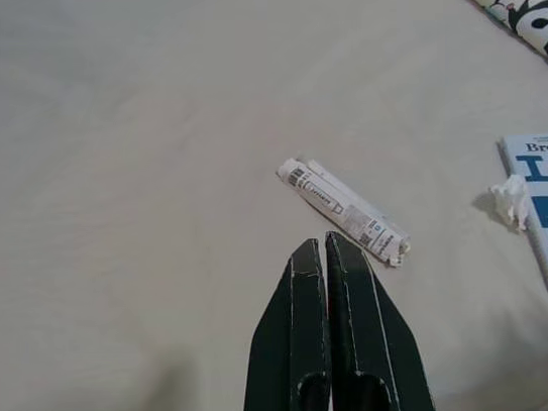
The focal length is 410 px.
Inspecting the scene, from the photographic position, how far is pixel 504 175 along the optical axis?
42.0 centimetres

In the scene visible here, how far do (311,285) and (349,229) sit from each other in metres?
0.293

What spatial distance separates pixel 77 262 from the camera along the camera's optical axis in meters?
0.357

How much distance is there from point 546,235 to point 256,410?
1.268ft

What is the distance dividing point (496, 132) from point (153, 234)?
39.0cm

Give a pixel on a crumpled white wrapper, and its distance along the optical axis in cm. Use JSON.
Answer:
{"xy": [343, 210], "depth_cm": 38.0}

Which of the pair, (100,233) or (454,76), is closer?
(100,233)

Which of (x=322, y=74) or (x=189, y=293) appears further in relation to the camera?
(x=322, y=74)

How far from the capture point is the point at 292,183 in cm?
41.1

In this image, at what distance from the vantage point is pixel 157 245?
0.368 m

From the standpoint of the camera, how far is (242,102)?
1.629 feet

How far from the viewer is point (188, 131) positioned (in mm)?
463

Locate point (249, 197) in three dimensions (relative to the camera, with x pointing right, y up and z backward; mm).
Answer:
(-24, 8, -403)

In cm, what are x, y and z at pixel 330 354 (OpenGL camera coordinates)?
(1.1, -2.8, -7.7)

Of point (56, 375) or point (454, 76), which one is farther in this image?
point (454, 76)

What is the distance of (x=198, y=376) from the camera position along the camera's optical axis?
300mm

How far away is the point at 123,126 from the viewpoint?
1.538ft
